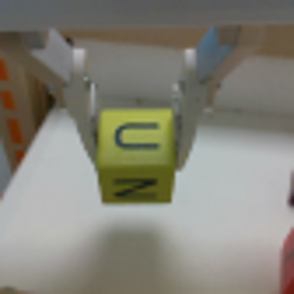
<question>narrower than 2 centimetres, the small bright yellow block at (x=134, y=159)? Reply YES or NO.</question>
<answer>NO</answer>
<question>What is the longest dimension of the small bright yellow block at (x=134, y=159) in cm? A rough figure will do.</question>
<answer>~6 centimetres</answer>
